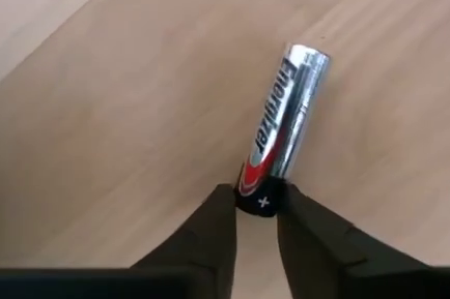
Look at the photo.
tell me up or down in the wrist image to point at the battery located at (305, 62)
Up
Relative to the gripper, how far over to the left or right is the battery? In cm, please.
0.9 centimetres to the right
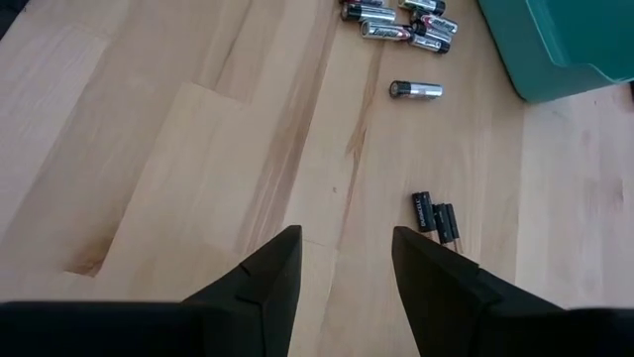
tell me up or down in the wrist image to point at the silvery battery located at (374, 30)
Up
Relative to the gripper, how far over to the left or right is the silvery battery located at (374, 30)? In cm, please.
3.8 centimetres to the right
